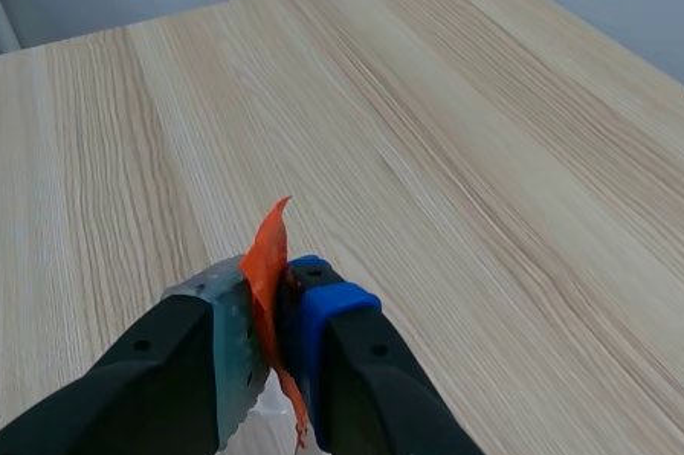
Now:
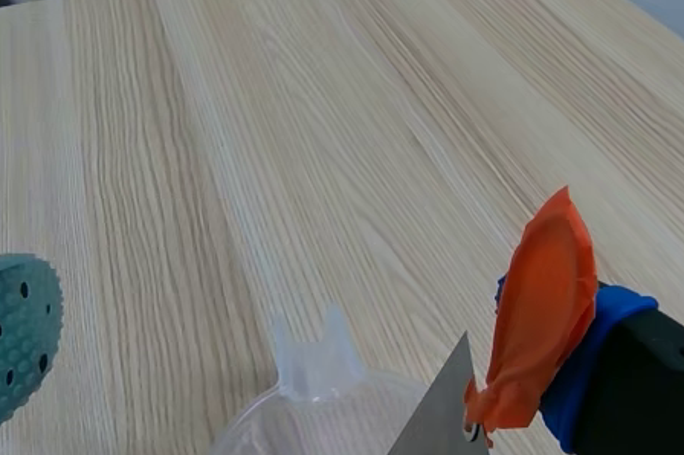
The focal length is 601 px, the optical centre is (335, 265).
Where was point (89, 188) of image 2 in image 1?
[72, 225]
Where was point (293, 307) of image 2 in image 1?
hidden
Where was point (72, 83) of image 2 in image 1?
[55, 126]
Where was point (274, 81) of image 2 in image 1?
[248, 115]
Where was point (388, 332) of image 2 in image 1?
hidden
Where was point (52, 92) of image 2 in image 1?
[36, 135]
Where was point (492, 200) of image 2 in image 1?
[460, 217]
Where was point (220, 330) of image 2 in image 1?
hidden
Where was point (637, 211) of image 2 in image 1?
[599, 220]
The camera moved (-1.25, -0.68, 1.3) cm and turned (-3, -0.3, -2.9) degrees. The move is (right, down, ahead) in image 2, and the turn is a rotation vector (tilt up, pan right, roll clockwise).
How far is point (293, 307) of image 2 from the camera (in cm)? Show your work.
Same point in image 1: hidden, so can't triangulate
Depth ≈ 32.7 cm
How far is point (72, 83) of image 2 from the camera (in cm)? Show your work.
Same point in image 1: (55, 126)
Lens distortion: small
Corrected for the turn = (55, 126) rotated by (3, 0.3, 2.9) degrees = (63, 79)
Shift in x = 63 - 72 = -9 px, too small to triangulate
Depth ≈ 46.4 cm
